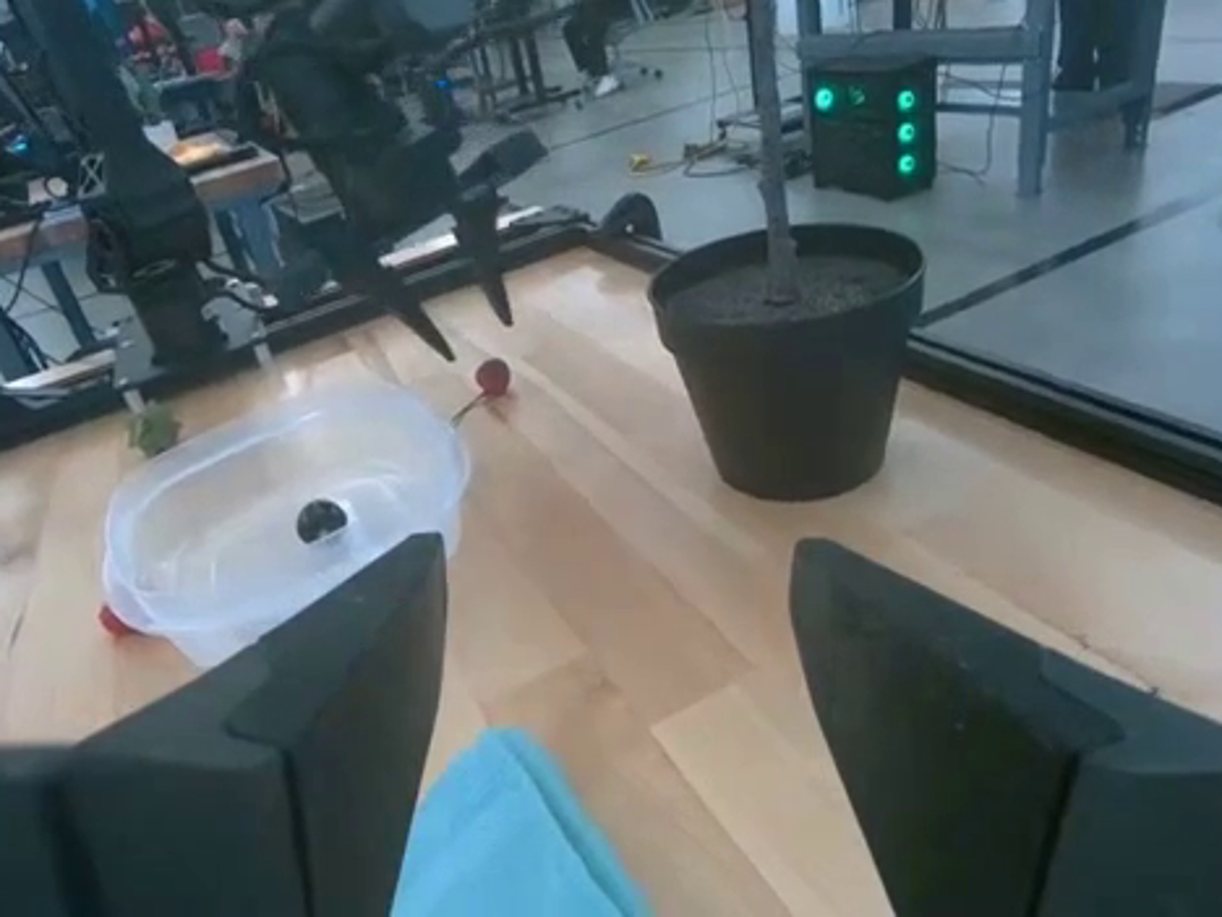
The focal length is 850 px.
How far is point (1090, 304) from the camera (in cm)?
218.5
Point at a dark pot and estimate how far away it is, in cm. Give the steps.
Location: (792, 380)
Edge pixels: (677, 363), (902, 363)
Apparent size = 902 − 677 = 225 px
Actual size ≈ 9.4 cm
Depth = focal length × actual size / apparent size = 850 × 9.4 / 225 = 35.5 cm
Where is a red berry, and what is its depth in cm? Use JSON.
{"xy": [489, 372], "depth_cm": 56.3}
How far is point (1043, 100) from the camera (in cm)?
279.2
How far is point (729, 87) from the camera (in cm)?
450.3
